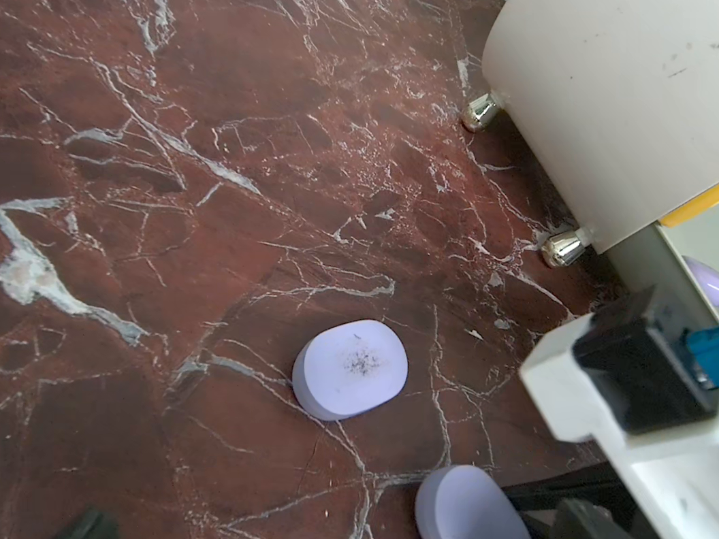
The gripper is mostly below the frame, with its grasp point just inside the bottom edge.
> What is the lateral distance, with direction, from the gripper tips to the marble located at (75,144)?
left by 5.3 inches
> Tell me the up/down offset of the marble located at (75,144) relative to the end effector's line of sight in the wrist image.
up by 1.3 inches
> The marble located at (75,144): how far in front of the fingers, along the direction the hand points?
6.9 inches
